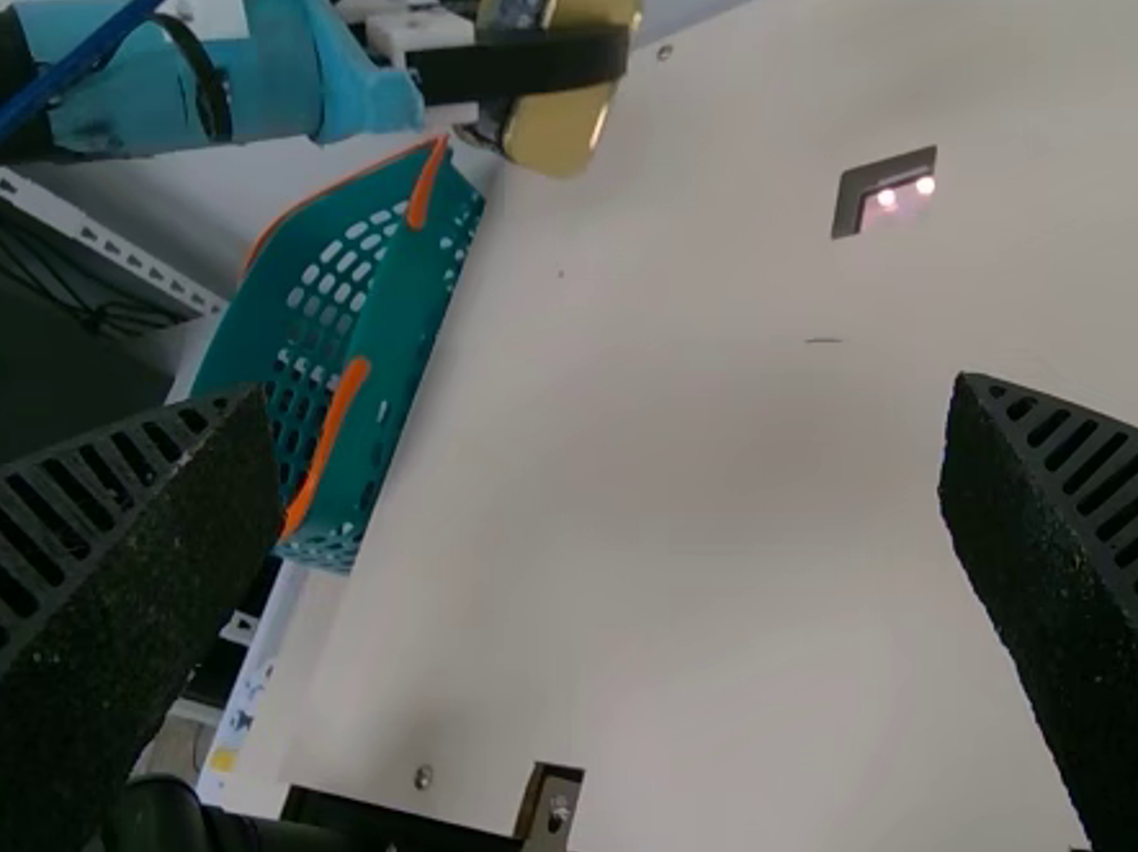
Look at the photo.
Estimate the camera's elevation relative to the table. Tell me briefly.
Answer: The camera is 40.4cm above the table.
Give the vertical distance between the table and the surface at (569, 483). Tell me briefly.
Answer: Relative to the table, the height of the surface at (569, 483) is 0.0cm.
